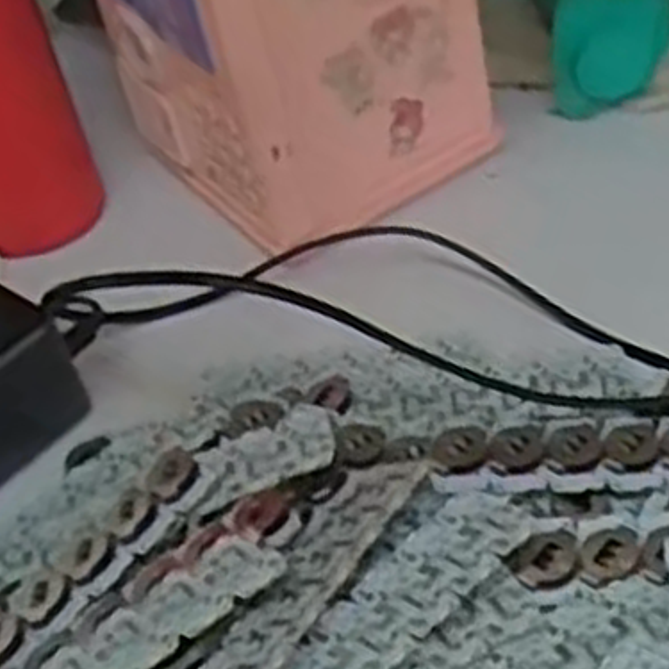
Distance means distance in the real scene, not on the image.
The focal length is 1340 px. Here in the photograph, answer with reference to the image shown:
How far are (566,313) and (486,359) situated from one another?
1.47 inches

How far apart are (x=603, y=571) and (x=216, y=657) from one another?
0.11 metres

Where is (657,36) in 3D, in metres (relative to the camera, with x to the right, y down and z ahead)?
(0.147, -0.136, 0.601)

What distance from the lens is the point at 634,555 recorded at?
15.30 inches

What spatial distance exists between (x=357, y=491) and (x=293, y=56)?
0.592ft

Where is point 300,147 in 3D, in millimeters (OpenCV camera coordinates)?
(-13, -76, 545)

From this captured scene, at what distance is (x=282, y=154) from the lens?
1.779 ft

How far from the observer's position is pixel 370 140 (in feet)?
1.86

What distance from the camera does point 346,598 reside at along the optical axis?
1.264 ft

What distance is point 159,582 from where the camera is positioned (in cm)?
40.7

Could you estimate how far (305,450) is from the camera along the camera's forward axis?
0.44 metres

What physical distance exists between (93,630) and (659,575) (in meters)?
0.17

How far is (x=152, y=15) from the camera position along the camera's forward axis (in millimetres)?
557

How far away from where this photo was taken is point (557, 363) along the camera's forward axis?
1.612ft

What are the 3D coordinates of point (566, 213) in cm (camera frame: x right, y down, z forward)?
(9.7, -5.1, 55.6)

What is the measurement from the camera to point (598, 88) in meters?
0.61
